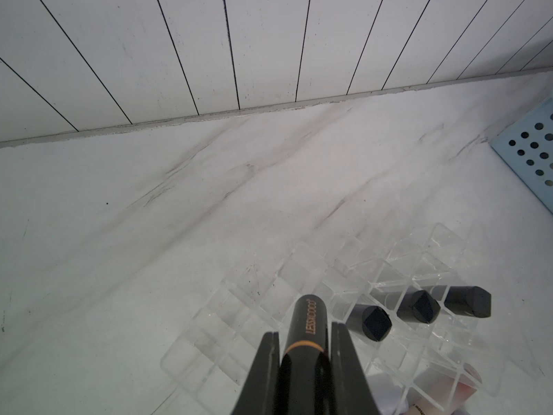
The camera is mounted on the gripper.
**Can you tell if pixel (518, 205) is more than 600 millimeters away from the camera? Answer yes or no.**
no

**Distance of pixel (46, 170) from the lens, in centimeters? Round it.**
24 centimeters

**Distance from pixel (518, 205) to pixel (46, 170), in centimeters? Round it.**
52 centimeters

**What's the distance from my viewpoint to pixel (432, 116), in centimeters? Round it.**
30 centimeters

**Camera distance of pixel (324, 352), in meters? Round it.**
0.08 meters

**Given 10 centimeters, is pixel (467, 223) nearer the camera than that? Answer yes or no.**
no

